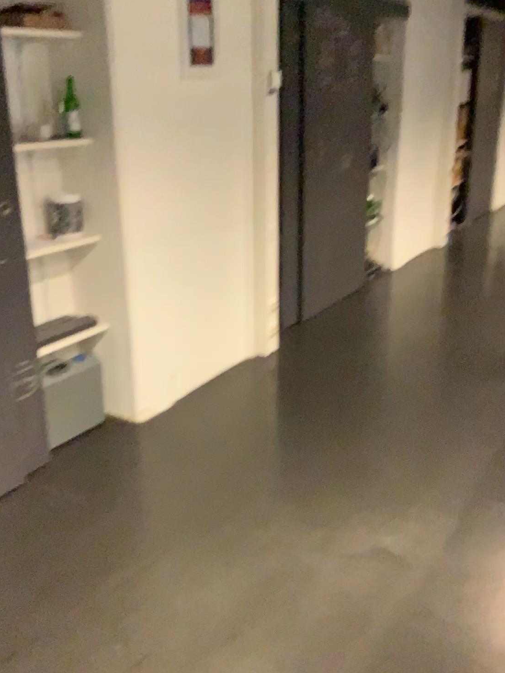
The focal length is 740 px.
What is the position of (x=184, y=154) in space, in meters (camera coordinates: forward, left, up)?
(3.41, 0.31, 0.85)

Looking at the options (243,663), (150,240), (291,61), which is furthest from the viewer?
(291,61)

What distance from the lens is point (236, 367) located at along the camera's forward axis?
411 centimetres

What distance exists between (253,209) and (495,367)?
159cm

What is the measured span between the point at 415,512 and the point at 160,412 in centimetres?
134

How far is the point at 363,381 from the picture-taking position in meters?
3.88

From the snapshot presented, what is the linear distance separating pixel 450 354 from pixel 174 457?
191cm

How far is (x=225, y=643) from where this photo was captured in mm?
2078

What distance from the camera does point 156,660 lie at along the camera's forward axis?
2.02 meters

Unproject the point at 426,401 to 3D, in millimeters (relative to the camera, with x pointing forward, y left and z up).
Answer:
(3621, -857, -324)

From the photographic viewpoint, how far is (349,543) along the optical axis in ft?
8.30

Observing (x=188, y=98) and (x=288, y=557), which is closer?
(x=288, y=557)

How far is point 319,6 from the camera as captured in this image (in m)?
4.44

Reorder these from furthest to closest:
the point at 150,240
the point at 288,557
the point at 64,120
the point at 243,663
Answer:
the point at 150,240 > the point at 64,120 > the point at 288,557 > the point at 243,663

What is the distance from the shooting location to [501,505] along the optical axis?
273cm

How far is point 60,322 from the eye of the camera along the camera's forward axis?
322 centimetres

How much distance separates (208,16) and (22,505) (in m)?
2.28

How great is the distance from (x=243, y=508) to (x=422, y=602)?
759 mm

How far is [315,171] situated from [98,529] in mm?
2886

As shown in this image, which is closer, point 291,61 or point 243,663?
point 243,663

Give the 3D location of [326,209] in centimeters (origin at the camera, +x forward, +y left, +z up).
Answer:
(484, -49, 84)

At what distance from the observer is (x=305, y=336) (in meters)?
4.54
